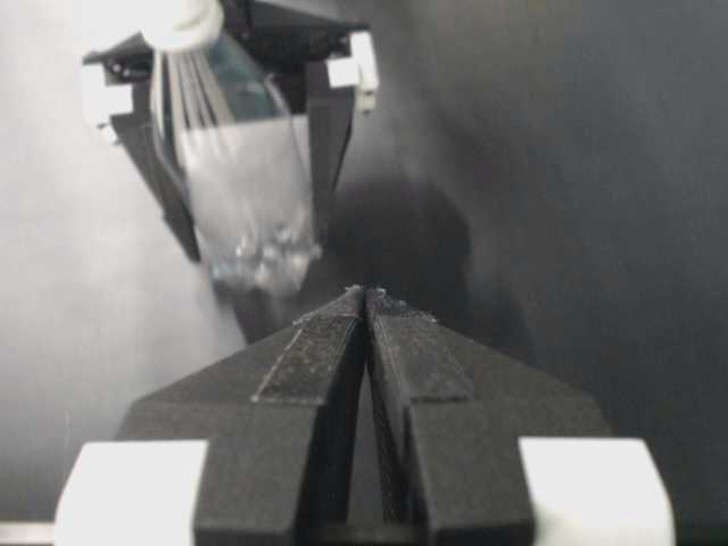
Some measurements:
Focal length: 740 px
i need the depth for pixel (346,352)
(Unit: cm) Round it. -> Looks like 12 cm.
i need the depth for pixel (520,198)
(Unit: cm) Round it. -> Looks like 43 cm.
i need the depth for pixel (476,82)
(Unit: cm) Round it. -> Looks like 48 cm.
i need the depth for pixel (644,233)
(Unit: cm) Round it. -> Looks like 41 cm.
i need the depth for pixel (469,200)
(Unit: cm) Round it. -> Looks like 43 cm.
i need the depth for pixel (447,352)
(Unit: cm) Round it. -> Looks like 11 cm.
